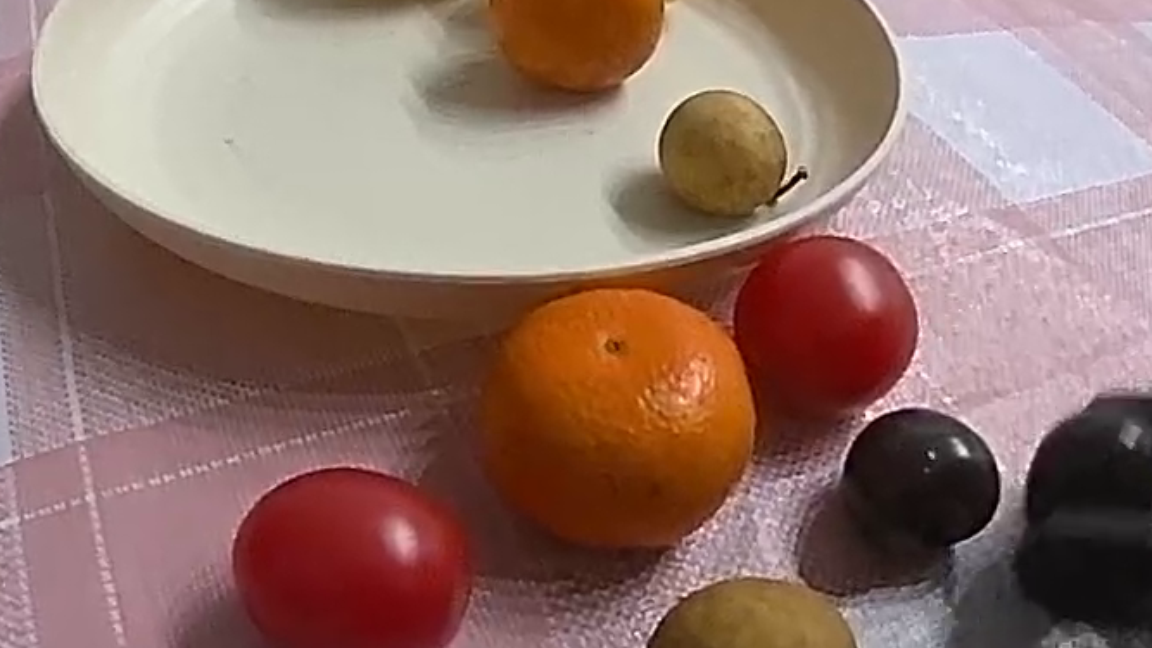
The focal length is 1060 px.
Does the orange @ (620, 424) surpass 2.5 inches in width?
no
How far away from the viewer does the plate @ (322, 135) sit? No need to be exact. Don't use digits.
nine inches
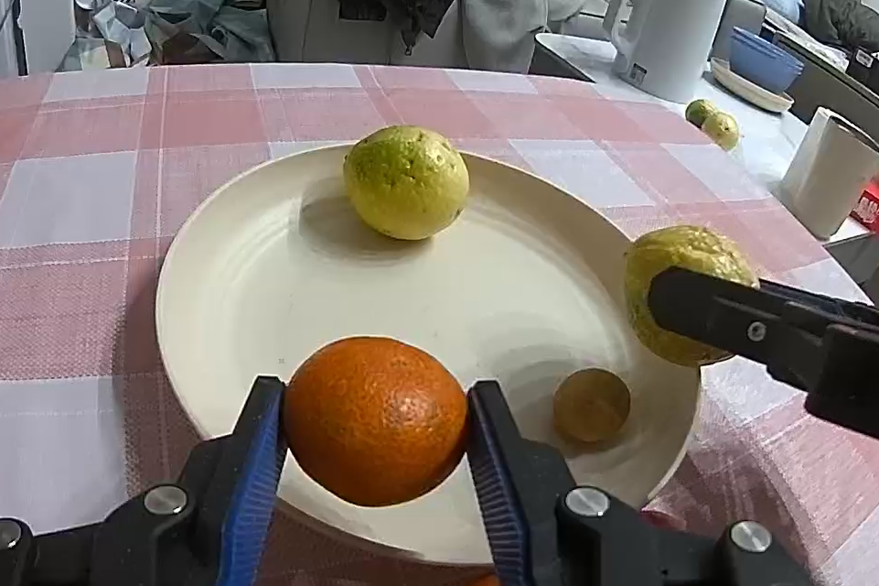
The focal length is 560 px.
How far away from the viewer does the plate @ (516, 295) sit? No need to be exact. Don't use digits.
nine inches
